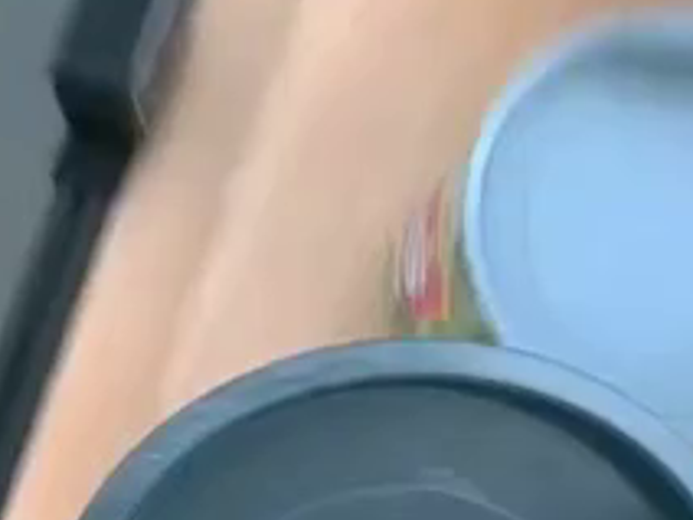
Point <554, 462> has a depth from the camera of 3.5 inches.
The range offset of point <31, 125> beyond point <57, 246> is 29.4 inches.
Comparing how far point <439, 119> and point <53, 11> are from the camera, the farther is point <53, 11>.
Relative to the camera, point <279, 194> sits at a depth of 8.1 inches.
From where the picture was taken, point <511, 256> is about 6.3 inches away.
